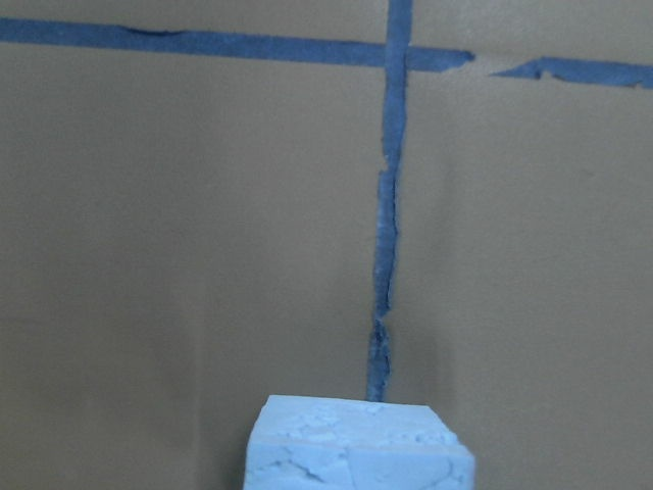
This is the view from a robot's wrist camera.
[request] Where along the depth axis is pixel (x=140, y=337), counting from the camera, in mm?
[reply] 186 millimeters
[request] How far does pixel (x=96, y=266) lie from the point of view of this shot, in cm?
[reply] 18.8 centimeters
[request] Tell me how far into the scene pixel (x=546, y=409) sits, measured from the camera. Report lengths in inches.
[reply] 7.4 inches
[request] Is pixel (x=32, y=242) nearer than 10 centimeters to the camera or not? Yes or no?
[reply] no
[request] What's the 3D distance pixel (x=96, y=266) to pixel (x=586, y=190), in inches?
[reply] 7.9 inches
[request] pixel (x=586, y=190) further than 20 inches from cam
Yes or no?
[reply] no
